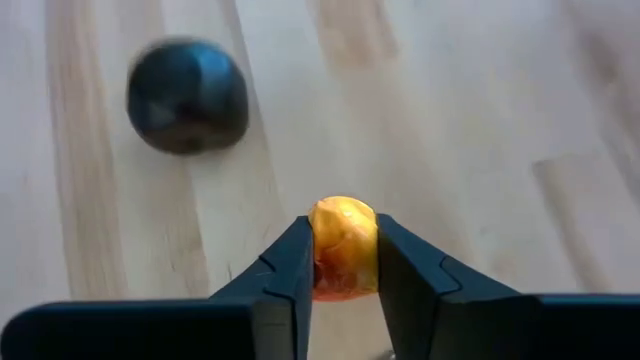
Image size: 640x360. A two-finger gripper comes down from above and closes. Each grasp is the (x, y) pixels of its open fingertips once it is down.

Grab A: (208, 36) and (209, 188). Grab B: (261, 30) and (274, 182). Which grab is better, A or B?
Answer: A

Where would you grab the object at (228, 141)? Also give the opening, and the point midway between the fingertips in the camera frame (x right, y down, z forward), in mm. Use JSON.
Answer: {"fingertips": [[142, 164], [255, 61]], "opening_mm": 79, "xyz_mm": [-61, -35, 168]}

